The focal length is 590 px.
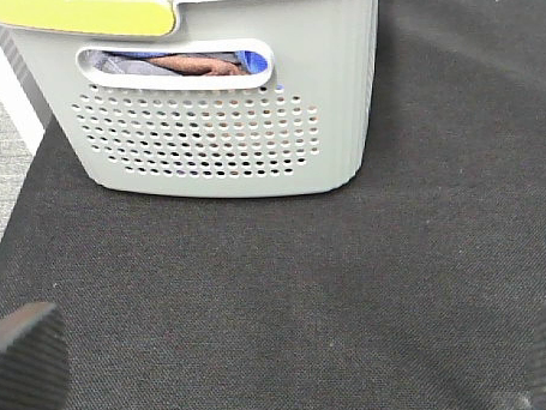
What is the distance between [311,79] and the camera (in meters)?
0.364

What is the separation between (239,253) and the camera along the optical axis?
43.6 cm

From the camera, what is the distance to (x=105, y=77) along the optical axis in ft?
1.237

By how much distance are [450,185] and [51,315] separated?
38.8 centimetres

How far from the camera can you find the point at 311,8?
1.055ft

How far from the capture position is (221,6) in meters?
0.319

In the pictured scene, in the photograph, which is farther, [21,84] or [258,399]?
[21,84]

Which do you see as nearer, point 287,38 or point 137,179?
point 287,38

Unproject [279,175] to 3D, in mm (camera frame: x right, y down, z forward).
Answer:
(4, -22, 439)

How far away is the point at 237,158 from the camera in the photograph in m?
0.425

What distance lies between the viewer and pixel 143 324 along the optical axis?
407 mm

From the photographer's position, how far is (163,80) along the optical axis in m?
0.369

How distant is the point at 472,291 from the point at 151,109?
24.6 centimetres

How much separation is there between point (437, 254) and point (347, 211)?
2.94 inches

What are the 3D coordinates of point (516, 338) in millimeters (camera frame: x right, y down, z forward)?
(154, 84, 371)

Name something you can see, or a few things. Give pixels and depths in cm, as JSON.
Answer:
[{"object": "brownish cloth", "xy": [201, 66], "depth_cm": 49.3}]

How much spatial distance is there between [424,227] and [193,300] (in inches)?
6.87
